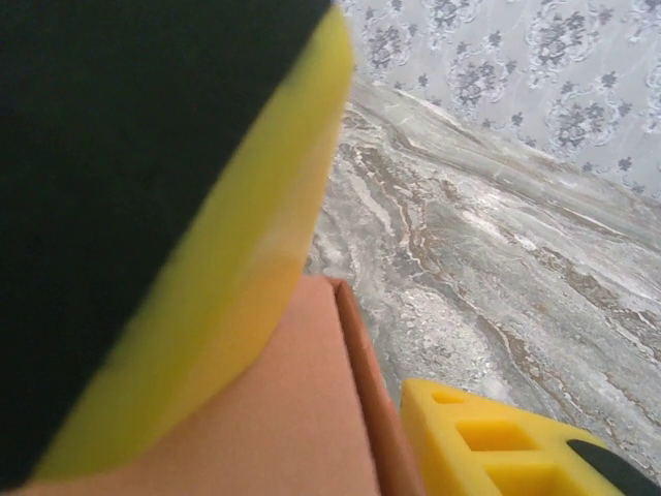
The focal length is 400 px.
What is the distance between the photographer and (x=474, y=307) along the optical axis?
0.732ft

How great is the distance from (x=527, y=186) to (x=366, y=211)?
0.17 meters

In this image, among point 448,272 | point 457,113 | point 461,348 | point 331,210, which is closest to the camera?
point 461,348

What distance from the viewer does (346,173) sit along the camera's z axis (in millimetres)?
302

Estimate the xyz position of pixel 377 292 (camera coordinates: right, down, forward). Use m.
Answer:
(0.024, 0.024, 0.215)

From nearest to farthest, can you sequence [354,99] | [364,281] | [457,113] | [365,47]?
[364,281], [354,99], [457,113], [365,47]

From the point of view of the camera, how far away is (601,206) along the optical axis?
1.166 ft

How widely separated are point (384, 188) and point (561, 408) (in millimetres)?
176

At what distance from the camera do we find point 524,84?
0.42 meters

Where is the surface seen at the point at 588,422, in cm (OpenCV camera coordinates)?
(11.7, 7.9, 18.3)

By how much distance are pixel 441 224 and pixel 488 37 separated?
0.26 m

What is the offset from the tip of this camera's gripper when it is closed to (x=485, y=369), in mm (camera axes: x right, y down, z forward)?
(73, 23, 99)

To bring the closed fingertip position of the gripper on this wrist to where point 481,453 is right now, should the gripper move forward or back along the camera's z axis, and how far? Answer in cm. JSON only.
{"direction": "back", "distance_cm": 3.3}

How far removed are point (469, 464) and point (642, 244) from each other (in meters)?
0.35

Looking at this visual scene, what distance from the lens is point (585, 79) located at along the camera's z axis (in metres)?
0.39

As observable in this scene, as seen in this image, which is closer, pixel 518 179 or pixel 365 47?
pixel 518 179

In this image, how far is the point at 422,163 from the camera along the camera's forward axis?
34.1 cm

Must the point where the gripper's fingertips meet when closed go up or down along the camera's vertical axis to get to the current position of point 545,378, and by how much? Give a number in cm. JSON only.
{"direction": "down", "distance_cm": 2.9}

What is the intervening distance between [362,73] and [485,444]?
0.48 meters

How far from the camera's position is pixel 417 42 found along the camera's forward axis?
0.45 metres

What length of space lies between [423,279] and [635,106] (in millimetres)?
318

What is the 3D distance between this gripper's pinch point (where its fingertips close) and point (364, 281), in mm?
128

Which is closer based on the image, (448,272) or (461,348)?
(461,348)

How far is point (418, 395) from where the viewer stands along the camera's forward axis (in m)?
0.08

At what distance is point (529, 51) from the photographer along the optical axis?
40.2 cm

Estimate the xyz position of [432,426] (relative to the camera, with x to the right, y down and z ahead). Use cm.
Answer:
(1.7, 3.1, 6.9)

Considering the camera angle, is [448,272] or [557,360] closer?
[557,360]
